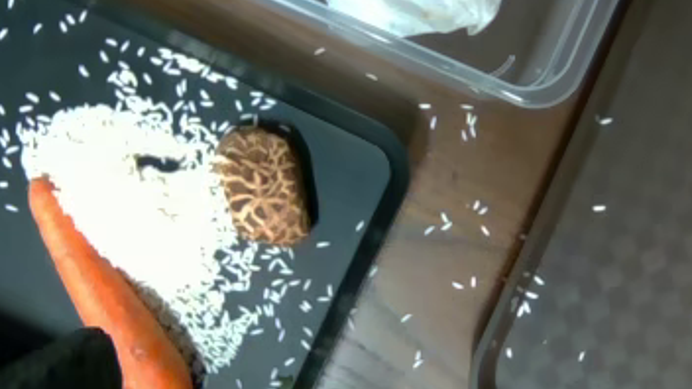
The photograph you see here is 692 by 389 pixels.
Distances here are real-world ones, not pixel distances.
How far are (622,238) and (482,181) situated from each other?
0.263 feet

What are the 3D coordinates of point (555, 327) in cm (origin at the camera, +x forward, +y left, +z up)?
(33.3, -11.1, -7.0)

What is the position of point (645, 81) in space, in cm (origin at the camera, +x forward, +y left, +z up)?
(32.2, -16.1, 6.0)

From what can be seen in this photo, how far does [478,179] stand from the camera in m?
0.336

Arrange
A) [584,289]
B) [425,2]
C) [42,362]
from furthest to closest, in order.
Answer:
[584,289] → [425,2] → [42,362]

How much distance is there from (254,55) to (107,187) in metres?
0.103

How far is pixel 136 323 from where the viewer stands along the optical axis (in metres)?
0.336

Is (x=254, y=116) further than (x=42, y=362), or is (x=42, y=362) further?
(x=254, y=116)

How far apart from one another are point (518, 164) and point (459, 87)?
0.170 feet

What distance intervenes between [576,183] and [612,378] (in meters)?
0.105

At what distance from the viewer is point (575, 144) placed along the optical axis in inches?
12.90

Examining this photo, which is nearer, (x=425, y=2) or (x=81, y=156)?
(x=425, y=2)

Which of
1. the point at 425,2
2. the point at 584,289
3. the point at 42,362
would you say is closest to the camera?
the point at 42,362

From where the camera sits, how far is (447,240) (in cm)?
33.9

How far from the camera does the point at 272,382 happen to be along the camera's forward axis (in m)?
0.350

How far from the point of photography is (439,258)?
1.115 feet

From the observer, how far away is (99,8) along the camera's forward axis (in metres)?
0.349

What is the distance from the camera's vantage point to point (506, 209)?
335mm

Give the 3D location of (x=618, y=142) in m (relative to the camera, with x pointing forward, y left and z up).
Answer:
(0.325, -0.146, 0.027)

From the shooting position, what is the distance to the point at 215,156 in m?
0.329

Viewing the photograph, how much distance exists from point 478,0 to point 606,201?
0.415 ft

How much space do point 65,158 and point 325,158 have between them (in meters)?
0.136

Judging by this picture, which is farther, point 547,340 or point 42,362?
point 547,340
